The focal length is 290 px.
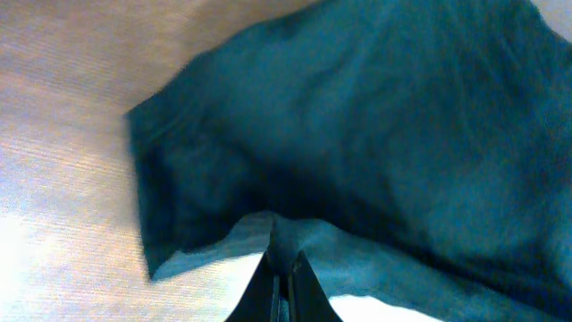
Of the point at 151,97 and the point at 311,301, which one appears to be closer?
the point at 311,301

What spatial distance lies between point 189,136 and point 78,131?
0.219ft

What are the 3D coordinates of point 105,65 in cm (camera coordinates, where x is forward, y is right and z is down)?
(18.2, -11.5, -6.0)

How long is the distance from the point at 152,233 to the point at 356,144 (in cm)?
16.4

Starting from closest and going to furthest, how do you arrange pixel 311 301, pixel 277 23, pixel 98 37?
1. pixel 311 301
2. pixel 98 37
3. pixel 277 23

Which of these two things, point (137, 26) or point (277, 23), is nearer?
point (137, 26)

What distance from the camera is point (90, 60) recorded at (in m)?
0.179

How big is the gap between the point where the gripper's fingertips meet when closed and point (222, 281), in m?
0.147

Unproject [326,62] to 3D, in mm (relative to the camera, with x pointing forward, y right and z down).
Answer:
(221, 30, -76)

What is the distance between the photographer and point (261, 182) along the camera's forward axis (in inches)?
8.56

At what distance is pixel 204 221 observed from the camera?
8.18 inches

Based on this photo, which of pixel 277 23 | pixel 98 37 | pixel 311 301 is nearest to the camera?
pixel 311 301

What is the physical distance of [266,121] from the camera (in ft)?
0.709

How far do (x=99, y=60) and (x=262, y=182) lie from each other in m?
0.132

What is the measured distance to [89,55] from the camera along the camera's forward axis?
0.585ft

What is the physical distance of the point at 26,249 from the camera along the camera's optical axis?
178mm

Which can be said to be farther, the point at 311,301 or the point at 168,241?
the point at 168,241

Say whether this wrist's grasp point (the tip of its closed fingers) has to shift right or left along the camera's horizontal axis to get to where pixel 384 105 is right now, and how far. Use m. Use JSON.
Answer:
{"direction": "right", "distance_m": 0.081}

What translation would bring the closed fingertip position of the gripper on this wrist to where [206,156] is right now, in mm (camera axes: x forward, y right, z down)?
(113, -56, -38)

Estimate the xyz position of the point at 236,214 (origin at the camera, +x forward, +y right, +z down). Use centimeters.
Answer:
(21.3, -3.7, 3.9)

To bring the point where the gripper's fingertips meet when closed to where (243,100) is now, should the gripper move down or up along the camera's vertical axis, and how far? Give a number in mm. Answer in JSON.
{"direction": "up", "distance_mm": 78}

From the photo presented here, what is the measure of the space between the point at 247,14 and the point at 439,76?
17.0cm

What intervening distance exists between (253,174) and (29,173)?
0.138 metres

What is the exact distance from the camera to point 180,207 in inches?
8.07

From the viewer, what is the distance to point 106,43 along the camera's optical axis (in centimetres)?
18.1

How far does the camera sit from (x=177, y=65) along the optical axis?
0.641ft

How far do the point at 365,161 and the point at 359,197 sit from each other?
0.096 feet
